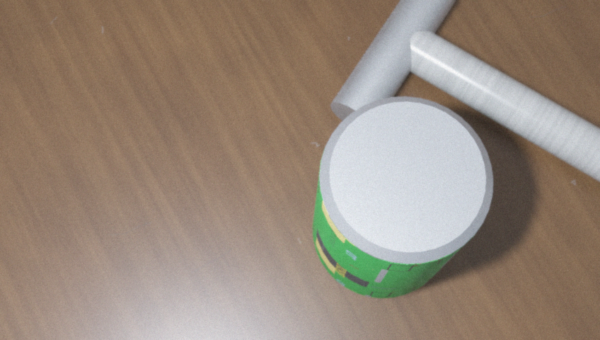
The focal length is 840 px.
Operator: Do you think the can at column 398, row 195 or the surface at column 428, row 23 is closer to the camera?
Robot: The can at column 398, row 195
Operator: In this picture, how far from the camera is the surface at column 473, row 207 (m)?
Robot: Approximately 0.351 m
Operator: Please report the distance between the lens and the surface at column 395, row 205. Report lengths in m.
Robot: Approximately 0.351 m
